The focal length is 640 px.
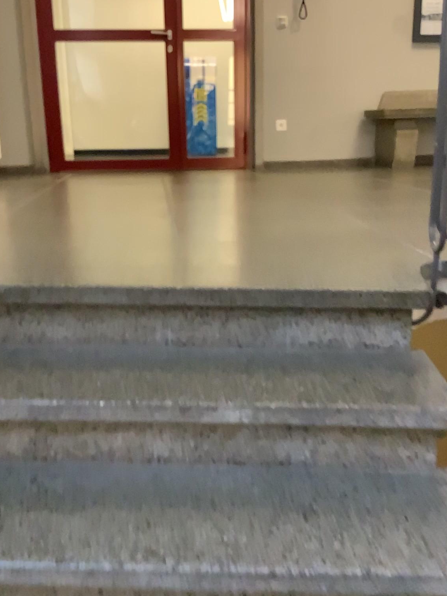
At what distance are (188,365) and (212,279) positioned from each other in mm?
234

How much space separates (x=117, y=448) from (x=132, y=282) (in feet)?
1.34

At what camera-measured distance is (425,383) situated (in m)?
1.41

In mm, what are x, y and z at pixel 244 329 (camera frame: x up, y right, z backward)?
(-83, 55, -1656)

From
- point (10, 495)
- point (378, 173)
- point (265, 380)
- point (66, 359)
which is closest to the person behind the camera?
point (10, 495)

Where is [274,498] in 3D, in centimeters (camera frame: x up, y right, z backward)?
(-40, 10, -128)

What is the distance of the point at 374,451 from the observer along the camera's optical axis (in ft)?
4.54

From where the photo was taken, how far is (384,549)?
3.68 feet

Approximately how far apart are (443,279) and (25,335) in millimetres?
1052

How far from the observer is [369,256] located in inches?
72.2

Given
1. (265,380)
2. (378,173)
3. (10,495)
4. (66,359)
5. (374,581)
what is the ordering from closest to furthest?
1. (374,581)
2. (10,495)
3. (265,380)
4. (66,359)
5. (378,173)

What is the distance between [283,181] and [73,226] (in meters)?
2.01

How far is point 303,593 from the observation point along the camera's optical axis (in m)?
1.13

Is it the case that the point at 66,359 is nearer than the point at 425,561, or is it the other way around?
the point at 425,561

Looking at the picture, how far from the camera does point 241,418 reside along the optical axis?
134 centimetres

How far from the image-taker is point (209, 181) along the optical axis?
4161mm

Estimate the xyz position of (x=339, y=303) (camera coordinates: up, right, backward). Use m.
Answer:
(-0.01, 0.28, -1.55)

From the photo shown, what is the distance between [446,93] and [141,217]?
1.54 m

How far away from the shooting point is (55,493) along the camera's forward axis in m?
1.31

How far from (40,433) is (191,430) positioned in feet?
1.12

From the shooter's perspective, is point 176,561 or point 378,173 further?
point 378,173

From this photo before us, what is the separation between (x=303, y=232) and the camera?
7.38 ft
